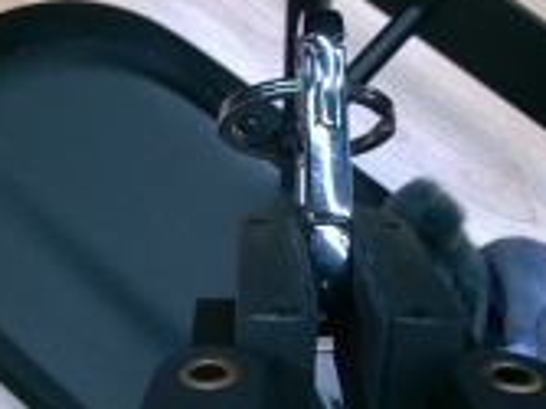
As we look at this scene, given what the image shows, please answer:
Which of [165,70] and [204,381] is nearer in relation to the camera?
[204,381]

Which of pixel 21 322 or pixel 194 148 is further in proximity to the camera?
pixel 194 148

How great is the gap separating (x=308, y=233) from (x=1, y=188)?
0.25 metres

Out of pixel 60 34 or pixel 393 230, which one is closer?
pixel 393 230

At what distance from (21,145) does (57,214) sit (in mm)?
38

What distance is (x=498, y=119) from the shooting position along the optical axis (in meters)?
0.33

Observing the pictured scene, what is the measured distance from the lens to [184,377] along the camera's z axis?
0.07 meters

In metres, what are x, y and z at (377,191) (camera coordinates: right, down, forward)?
(0.046, -0.005, 0.313)

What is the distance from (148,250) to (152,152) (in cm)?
4.5

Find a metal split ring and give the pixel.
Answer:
[263, 119]

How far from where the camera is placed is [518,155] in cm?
32.5

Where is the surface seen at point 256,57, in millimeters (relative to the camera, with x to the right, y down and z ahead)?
(-8, -69, 338)

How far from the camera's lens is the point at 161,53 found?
0.32 metres

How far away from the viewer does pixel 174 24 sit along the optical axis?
1.126 feet

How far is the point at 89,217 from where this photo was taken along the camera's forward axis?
1.012ft

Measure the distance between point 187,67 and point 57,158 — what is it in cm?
7.1

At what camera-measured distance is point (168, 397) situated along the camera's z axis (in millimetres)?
68

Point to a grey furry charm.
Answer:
[482,276]

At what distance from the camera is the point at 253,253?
0.294ft
